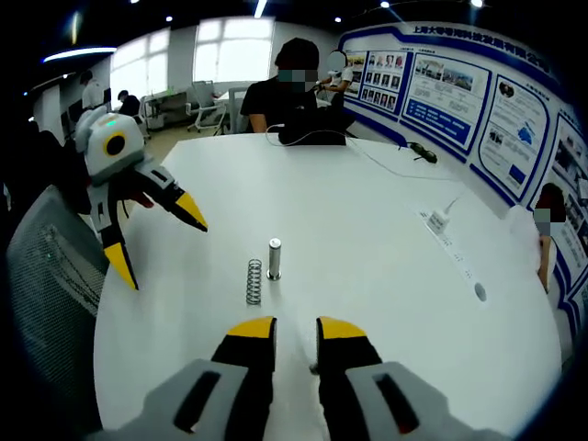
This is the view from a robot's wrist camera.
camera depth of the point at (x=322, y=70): 3159 millimeters
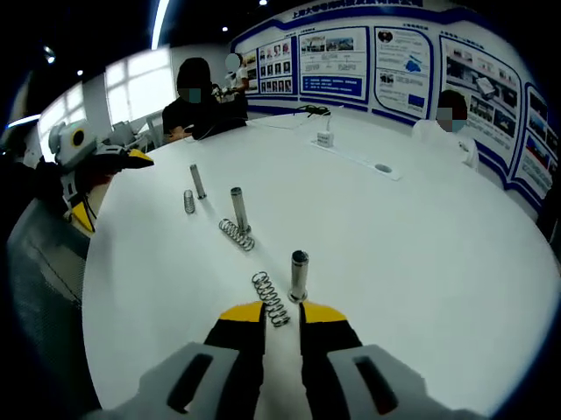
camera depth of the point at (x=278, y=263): 181 millimeters
